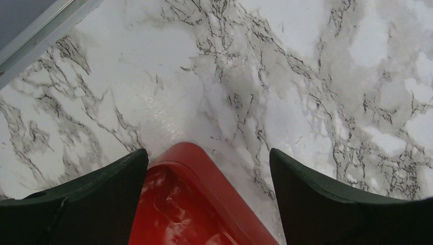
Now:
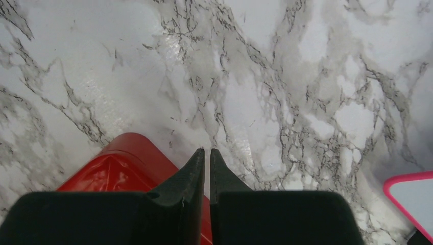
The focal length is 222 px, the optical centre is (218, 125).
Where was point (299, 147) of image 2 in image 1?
[358, 165]
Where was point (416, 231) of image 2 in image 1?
out of view
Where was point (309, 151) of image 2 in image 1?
[373, 170]
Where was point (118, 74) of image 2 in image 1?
[159, 98]
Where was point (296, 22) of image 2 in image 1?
[345, 23]
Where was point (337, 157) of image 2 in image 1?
[413, 178]
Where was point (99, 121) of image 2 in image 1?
[145, 143]
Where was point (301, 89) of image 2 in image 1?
[356, 98]
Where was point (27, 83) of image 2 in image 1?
[87, 112]
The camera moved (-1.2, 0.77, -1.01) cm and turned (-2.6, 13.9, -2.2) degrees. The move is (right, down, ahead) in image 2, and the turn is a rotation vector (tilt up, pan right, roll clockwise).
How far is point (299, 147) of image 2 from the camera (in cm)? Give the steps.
Same point in image 1: (358, 165)
Lens distortion: small
Corrected for the turn = (358, 165) rotated by (2.6, -13.9, 2.2) degrees = (290, 155)
Parallax in x = 290 - 299 = -9 px, too small to triangulate
Estimated depth ≈ 23.6 cm
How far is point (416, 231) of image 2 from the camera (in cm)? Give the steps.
Same point in image 1: out of view, so can't triangulate
Estimated depth ≈ 28.2 cm
